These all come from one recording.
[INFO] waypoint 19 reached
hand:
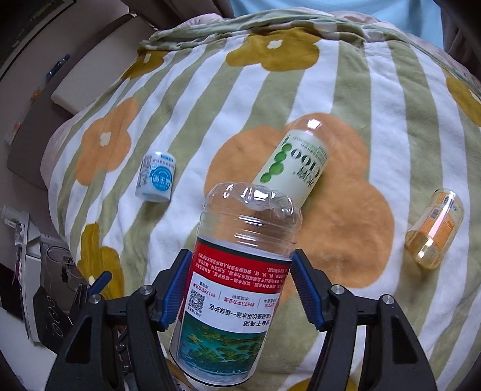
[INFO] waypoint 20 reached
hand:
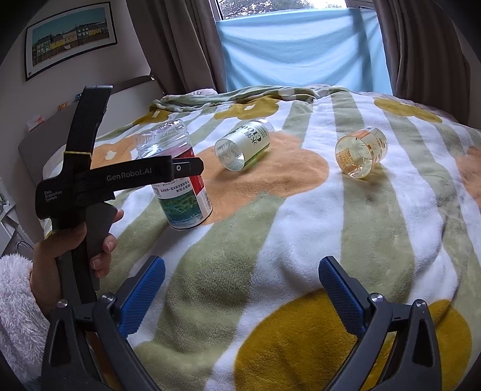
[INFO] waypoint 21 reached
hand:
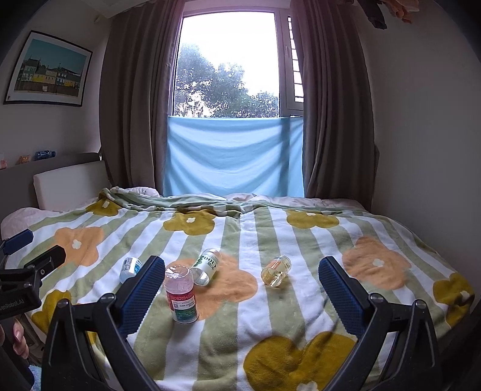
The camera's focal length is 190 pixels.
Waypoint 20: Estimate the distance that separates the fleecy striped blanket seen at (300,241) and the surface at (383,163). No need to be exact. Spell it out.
twenty-one centimetres

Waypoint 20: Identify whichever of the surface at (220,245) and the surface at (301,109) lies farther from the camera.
the surface at (301,109)

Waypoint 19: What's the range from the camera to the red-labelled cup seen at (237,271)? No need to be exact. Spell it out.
eight centimetres

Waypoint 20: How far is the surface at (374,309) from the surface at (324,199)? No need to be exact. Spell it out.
fifteen centimetres

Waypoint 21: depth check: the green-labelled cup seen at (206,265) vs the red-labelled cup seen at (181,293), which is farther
the green-labelled cup

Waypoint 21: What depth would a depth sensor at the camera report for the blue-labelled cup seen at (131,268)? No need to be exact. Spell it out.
forty-one centimetres

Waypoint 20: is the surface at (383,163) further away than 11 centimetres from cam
yes

